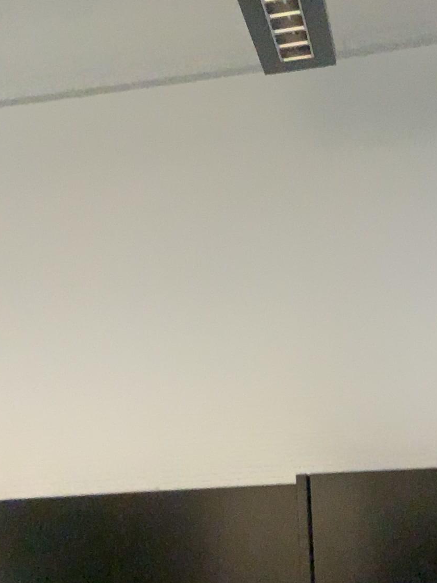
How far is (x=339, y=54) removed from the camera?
85.2 inches

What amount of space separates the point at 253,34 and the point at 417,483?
0.89m

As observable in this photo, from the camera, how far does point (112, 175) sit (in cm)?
224

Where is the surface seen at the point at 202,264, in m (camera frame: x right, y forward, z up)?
(-0.04, 2.11, 0.07)

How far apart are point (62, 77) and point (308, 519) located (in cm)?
144

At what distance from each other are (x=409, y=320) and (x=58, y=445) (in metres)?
0.91

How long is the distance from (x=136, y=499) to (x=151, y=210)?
0.81 m

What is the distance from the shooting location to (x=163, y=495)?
1658mm

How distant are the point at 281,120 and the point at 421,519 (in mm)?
1212

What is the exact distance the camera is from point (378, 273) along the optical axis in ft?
6.55

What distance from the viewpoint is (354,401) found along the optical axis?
193 cm

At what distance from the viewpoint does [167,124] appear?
7.36 feet

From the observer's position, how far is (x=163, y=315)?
210 cm

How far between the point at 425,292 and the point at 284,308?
340mm

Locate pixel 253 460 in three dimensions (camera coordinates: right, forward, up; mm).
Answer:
(82, 1958, -400)

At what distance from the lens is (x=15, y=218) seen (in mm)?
2285

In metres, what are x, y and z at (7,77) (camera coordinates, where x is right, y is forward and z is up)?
(-0.58, 2.39, 0.59)

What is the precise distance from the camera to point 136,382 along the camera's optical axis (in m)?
2.07
